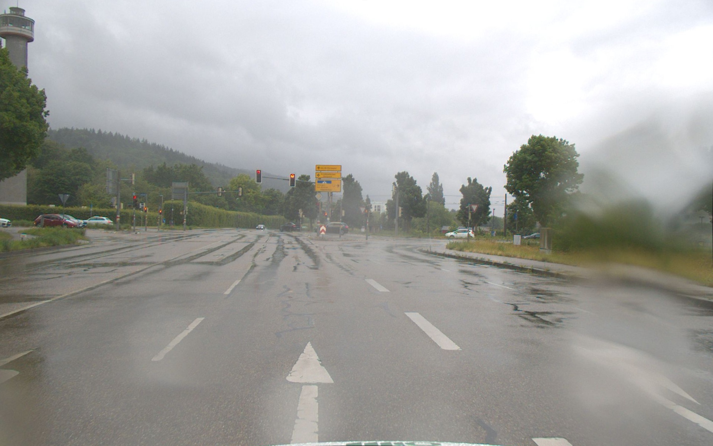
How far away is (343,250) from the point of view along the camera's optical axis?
197ft

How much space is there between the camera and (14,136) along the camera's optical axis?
3097 centimetres

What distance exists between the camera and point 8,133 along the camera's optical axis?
29655 mm

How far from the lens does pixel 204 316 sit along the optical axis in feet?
32.0

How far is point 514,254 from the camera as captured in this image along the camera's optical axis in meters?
29.2

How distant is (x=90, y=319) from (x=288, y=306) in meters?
3.24

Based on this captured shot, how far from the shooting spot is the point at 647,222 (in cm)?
4248

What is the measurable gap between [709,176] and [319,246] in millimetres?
35609

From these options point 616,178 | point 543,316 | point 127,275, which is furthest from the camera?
point 616,178

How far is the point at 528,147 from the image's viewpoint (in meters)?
53.1

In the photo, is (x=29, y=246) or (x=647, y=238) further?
(x=647, y=238)

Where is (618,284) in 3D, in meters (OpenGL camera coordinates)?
(6.76, -1.64, -15.82)

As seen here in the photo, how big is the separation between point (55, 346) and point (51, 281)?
8378mm

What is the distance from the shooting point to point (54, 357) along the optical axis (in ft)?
22.4

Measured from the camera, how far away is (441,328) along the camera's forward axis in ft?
29.0

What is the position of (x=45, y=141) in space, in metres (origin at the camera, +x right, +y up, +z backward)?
(-17.46, 4.10, -33.06)

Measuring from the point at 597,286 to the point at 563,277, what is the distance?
2.53m

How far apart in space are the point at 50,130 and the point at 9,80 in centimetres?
339

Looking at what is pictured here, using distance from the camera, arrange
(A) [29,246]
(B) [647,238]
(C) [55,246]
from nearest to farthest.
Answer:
(A) [29,246] < (C) [55,246] < (B) [647,238]

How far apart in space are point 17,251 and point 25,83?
1110 centimetres

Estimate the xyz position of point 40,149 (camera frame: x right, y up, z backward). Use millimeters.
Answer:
(-17465, 3595, -32533)

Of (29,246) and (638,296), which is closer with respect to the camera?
(638,296)

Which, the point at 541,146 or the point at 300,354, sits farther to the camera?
the point at 541,146
